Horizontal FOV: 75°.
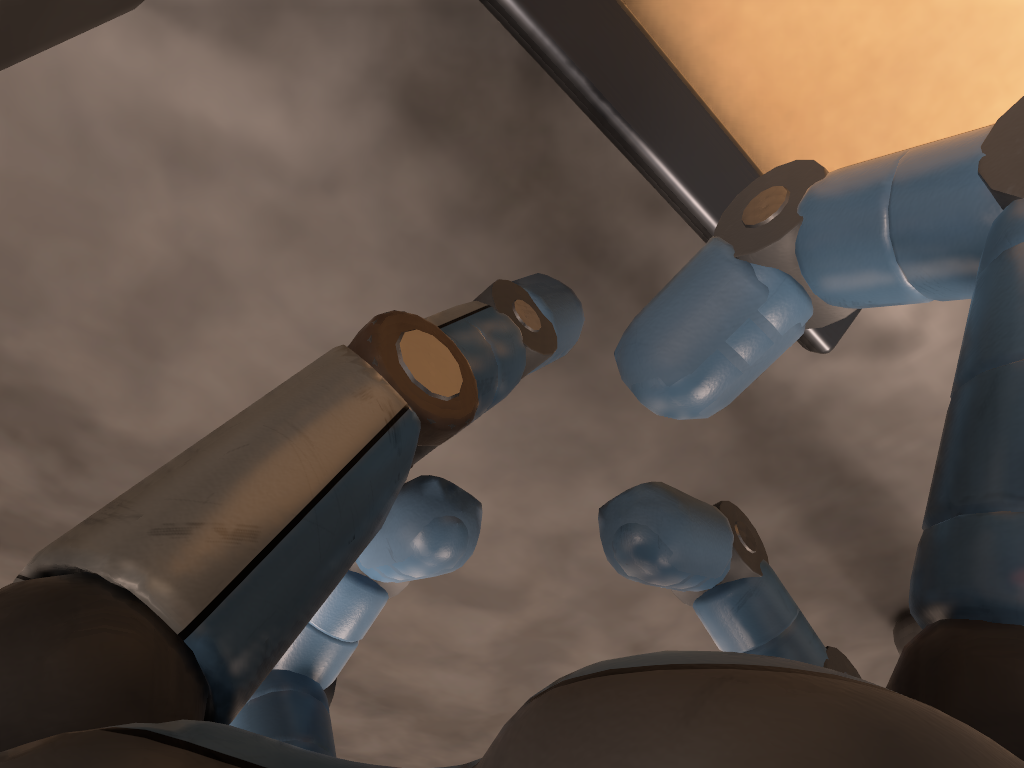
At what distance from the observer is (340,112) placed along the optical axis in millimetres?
186

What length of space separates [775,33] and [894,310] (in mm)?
114

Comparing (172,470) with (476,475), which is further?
(476,475)

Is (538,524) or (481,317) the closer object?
(481,317)

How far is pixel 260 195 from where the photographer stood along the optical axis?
0.203m

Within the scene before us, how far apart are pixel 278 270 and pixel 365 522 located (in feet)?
0.528

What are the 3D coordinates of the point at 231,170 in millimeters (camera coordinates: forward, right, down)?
(198, -83, -63)

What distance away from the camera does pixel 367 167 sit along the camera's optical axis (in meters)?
0.196

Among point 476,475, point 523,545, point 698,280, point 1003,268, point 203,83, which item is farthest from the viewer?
point 523,545

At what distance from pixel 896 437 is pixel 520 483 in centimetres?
14.8

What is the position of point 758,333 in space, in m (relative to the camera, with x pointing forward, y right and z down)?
(0.105, 0.039, -0.008)

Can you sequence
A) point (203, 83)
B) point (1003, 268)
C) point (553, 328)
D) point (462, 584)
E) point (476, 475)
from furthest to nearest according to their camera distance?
1. point (462, 584)
2. point (476, 475)
3. point (203, 83)
4. point (553, 328)
5. point (1003, 268)

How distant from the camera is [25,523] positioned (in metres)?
0.314

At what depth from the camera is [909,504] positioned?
282mm

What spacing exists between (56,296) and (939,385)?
1.024 ft

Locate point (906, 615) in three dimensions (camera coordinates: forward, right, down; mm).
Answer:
(332, 196, 115)

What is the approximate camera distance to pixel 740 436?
26.0 centimetres

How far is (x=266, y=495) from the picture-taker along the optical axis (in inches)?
2.70

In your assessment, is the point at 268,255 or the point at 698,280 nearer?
the point at 698,280

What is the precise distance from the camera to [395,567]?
0.147 metres

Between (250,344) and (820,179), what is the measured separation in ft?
0.654

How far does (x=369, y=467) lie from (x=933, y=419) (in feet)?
0.800

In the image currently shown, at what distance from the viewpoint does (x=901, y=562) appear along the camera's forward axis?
0.308 metres
